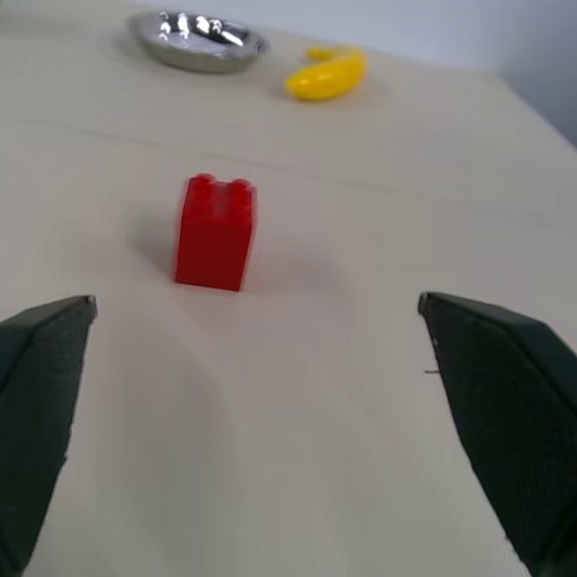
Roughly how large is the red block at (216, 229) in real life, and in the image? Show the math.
Physical size ≈ 4.6 cm
Edges: (208, 286), (223, 183)
Size in pixels = sqrt((223 - 208)^2 + (286 - 183)^2) = 104 px
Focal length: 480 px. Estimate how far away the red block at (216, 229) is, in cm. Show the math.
Depth = focal length * physical size / size in pixels = 480 * 4.6 / 104 = 21.2 cm
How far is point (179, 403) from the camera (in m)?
0.162
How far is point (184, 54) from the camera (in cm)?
43.2
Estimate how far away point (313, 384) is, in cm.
17.7
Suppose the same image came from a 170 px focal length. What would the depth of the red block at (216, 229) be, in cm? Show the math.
Depth = focal length * physical size / size in pixels = 170 * 4.6 / 104 = 7.5 cm
